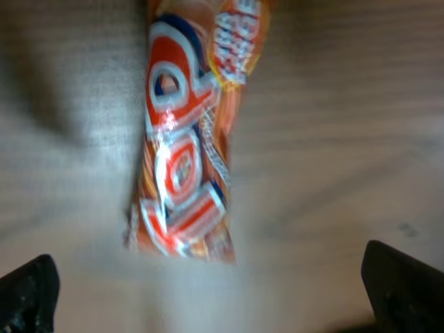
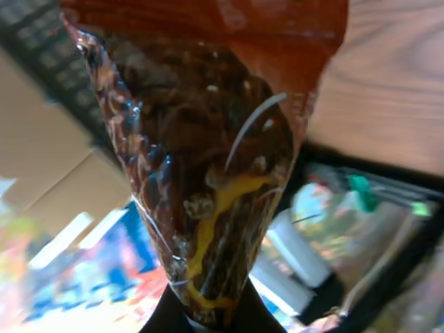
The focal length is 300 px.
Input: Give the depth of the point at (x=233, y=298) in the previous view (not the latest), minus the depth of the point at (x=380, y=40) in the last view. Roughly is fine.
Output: -0.09 m
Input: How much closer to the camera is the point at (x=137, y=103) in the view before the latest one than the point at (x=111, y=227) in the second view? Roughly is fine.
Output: 0.88 m
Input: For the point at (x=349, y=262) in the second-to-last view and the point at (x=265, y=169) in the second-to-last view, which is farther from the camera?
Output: the point at (x=349, y=262) in the second-to-last view
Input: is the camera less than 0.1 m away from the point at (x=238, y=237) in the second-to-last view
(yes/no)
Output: no
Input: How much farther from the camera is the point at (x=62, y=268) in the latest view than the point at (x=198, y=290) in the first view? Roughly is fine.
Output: 0.76 m
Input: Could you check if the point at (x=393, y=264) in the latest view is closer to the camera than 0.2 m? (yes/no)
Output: no
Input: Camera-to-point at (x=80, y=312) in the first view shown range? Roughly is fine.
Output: 0.18 m
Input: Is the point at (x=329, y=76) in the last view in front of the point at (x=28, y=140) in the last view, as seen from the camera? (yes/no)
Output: yes
